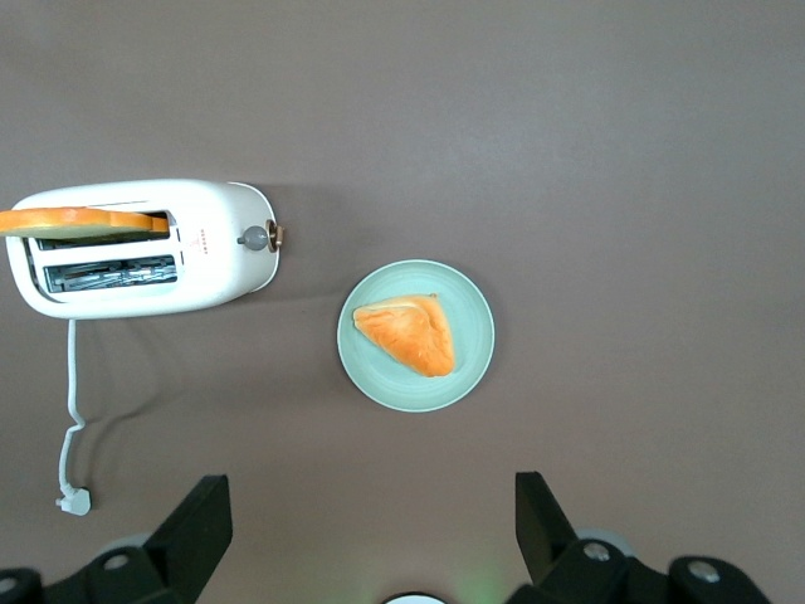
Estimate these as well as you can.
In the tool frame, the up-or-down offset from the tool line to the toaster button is 7.5 centimetres up.
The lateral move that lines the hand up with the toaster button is 14.2 centimetres left.
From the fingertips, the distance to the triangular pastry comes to 43.7 centimetres.
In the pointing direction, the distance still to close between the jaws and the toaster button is 33.1 centimetres.
